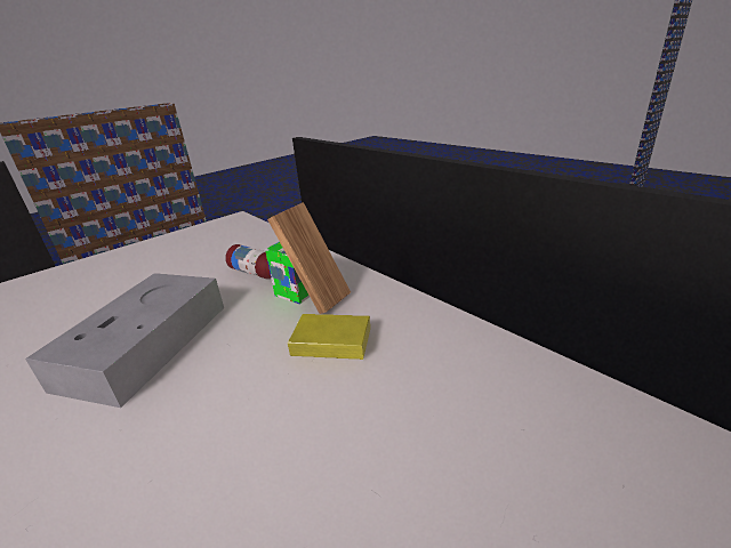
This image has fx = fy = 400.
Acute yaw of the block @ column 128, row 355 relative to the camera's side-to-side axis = 75 degrees
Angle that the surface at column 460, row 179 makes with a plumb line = 0 degrees
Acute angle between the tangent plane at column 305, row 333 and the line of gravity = 90 degrees
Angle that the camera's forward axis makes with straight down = 62 degrees
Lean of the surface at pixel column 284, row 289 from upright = 0 degrees
